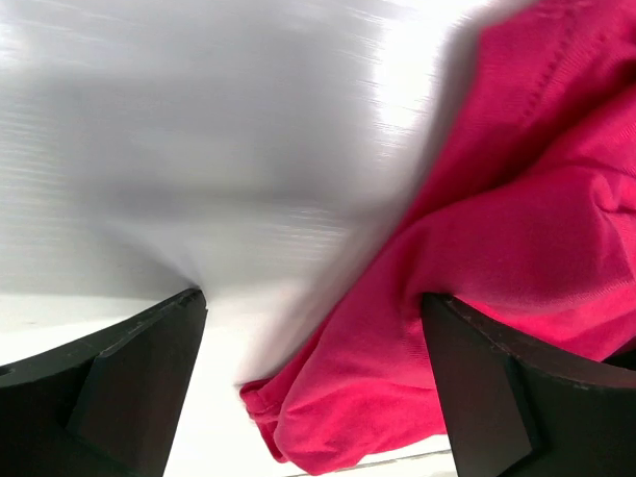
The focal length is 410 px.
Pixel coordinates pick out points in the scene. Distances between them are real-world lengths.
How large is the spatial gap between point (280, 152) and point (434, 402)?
0.147m

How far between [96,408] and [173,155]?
0.196ft

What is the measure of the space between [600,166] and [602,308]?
2.43 inches

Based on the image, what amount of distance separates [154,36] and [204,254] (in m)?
0.067

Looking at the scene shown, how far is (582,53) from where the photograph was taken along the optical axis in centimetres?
9.6

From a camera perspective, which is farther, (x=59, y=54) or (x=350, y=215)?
(x=350, y=215)

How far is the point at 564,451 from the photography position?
0.198 feet

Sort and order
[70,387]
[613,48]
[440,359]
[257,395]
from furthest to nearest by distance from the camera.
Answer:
[257,395]
[440,359]
[613,48]
[70,387]

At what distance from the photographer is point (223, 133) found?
102mm

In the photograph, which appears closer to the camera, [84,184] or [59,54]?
[59,54]

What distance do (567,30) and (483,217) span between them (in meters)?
0.049

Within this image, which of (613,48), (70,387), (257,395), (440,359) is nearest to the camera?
(70,387)

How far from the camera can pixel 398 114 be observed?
108mm

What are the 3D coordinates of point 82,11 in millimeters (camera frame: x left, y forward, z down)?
(44, 77, -42)

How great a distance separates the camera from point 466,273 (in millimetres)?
123

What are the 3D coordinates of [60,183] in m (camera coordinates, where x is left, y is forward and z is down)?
(0.064, 0.102, -0.014)

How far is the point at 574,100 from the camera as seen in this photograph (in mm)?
104

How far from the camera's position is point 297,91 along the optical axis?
0.097m

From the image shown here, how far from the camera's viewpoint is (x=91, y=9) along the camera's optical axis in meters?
0.077

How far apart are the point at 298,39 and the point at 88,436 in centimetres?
9.2

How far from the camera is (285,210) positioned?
12.5 cm

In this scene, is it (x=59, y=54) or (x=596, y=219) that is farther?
(x=596, y=219)

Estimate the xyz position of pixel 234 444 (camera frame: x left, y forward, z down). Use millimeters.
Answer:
(55, 267, 137)
